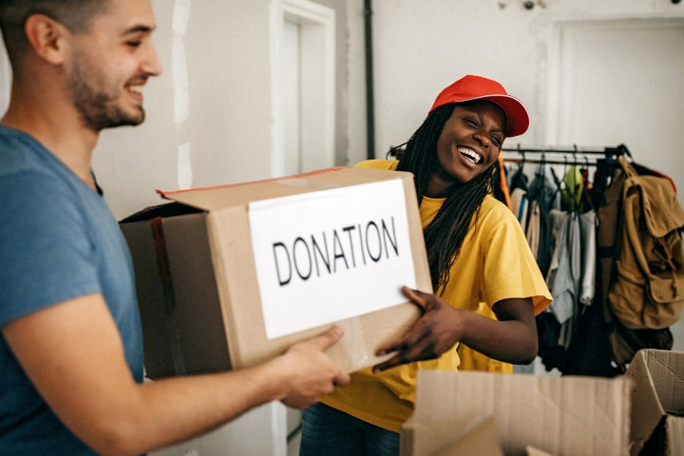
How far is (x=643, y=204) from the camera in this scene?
82.7 inches

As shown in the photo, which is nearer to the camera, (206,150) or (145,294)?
(145,294)

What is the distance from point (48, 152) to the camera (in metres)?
0.73

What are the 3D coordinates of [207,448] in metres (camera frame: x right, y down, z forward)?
(-0.39, 0.63, 1.57)

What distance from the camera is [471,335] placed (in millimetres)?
1038

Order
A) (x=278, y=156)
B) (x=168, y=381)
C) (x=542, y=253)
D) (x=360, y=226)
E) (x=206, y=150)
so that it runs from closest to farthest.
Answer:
(x=168, y=381), (x=360, y=226), (x=206, y=150), (x=278, y=156), (x=542, y=253)

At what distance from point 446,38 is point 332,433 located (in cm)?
232

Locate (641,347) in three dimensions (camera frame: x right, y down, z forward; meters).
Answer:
(1.19, 0.47, 2.16)

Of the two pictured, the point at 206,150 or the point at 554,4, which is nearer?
the point at 206,150

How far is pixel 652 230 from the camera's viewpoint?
2.07 m

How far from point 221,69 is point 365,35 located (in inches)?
69.0

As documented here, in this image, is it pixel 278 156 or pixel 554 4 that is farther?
pixel 554 4

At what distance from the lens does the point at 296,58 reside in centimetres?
284

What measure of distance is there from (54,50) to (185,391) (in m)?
0.48

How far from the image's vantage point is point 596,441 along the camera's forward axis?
0.73 metres

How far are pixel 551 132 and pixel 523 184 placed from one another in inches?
25.5

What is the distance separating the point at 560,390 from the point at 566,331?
1.64m

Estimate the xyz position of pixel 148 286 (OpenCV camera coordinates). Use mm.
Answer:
(-350, 106, 992)

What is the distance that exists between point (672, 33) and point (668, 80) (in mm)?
227

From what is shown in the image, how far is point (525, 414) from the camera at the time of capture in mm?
759

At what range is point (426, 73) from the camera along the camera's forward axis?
10.0ft

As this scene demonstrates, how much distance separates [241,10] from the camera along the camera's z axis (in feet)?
5.25

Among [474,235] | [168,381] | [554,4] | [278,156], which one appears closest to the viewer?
[168,381]
